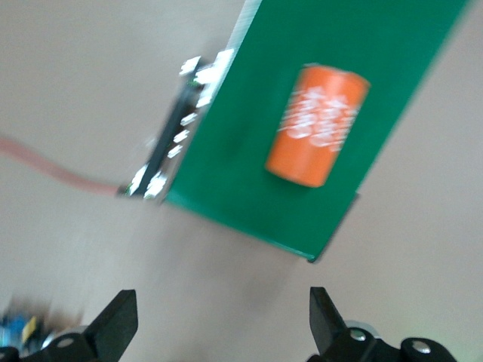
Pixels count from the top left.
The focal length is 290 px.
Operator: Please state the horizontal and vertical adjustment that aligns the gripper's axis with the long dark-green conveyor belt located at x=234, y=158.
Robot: right: 0.2 centimetres, up: 7.6 centimetres
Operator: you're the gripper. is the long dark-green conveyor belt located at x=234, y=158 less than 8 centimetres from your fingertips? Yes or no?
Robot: no
